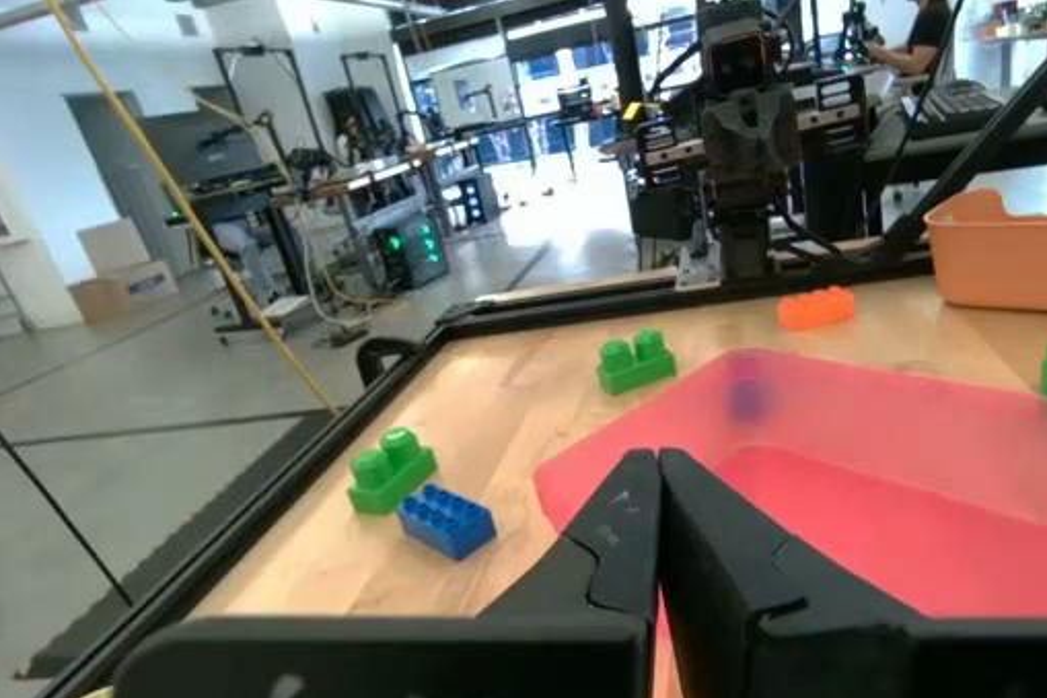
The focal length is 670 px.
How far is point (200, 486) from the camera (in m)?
2.662
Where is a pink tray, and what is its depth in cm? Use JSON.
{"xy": [1008, 503], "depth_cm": 34.0}
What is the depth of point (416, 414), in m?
0.623
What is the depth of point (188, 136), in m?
4.416
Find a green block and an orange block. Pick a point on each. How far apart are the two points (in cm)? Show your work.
Green block: at (391, 470), depth ~ 47.8 cm
Orange block: at (807, 309), depth ~ 62.4 cm
Gap across the image ~ 36.8 cm
Depth gap = 62.4 - 47.8 = 14.6 cm
Distance = sqrt(gap across the image**2 + depth gap**2) = sqrt(36.8**2 + 14.6**2) = 39.6 cm
